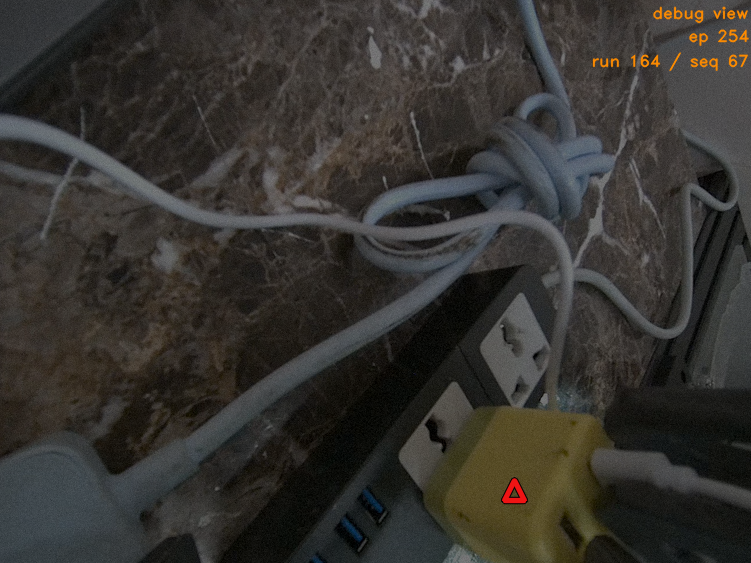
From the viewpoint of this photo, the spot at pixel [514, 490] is 11 cm away.
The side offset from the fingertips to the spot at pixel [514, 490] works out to 3 cm to the right.
